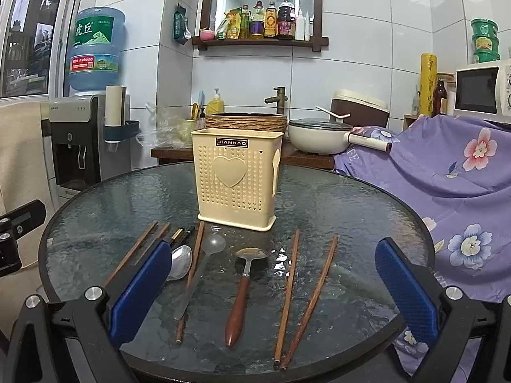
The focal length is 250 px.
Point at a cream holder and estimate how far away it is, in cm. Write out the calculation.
Location: (237, 180)
Opposite edges: (195, 176), (277, 182)
Span in the image = sqrt((277 - 195)**2 + (182 - 176)**2) = 82 px
Real span ~ 13.9 cm
Distance = focal length * real span / span in the image = 250 * 13.9 / 82 = 42.4 cm
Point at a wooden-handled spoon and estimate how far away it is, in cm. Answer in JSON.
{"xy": [242, 292], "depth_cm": 24.6}
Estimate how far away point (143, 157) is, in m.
1.132
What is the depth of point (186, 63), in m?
1.317
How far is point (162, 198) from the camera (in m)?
0.528
